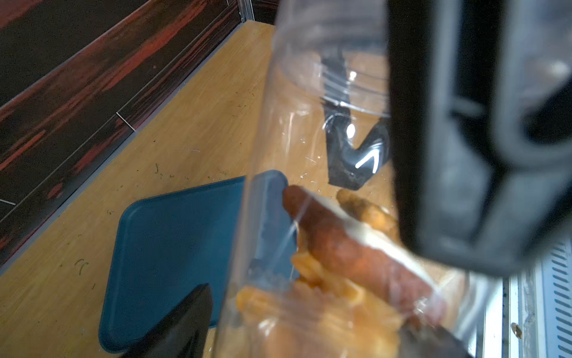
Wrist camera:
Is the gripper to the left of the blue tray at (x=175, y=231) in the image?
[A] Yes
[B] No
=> [B]
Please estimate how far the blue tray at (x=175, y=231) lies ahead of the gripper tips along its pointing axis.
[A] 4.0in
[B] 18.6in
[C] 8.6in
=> [C]
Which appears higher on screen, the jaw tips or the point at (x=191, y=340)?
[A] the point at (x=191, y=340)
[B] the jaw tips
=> [B]
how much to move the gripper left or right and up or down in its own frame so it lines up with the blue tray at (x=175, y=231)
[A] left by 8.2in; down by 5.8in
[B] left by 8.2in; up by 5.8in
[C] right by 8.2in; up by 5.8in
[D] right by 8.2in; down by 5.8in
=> [A]
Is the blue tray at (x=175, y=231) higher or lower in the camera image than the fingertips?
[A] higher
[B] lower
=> [A]
